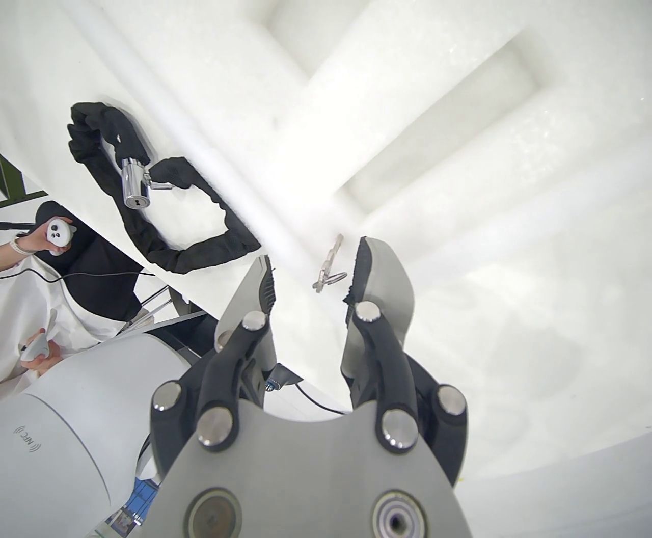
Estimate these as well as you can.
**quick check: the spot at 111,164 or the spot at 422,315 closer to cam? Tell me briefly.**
Should be the spot at 422,315.

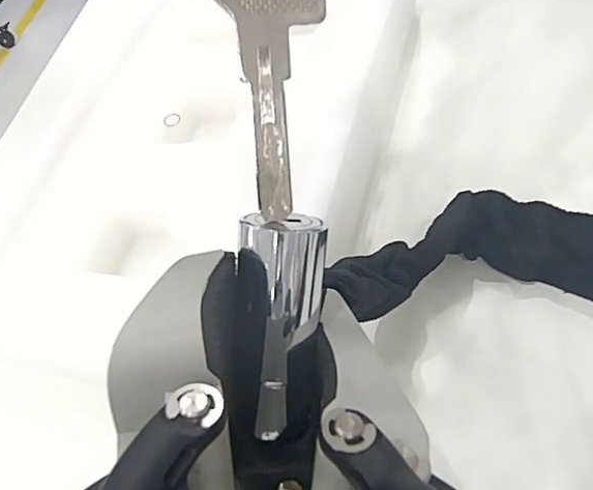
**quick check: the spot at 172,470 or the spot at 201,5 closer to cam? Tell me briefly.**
Should be the spot at 172,470.

